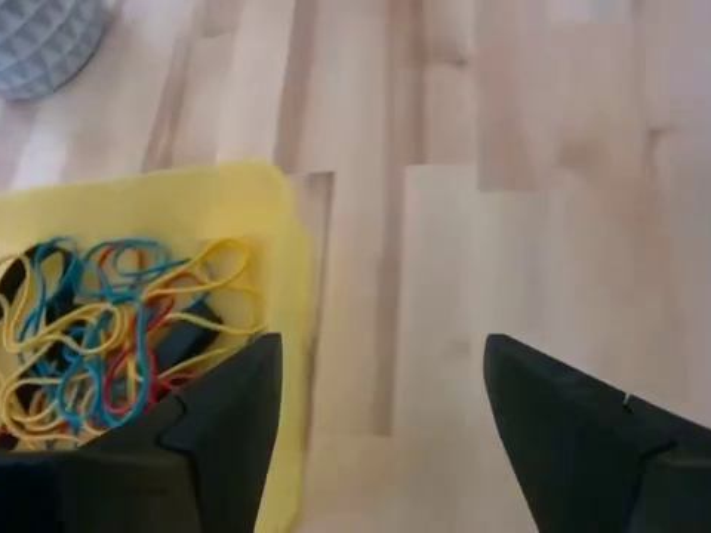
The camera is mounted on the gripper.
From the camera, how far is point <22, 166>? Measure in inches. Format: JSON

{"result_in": 14.1}

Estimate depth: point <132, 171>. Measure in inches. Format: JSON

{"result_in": 13.1}

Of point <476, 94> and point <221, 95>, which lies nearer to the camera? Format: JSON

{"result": "point <476, 94>"}

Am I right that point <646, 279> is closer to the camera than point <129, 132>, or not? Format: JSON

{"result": true}

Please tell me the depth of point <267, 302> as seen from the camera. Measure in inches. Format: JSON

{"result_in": 10.7}

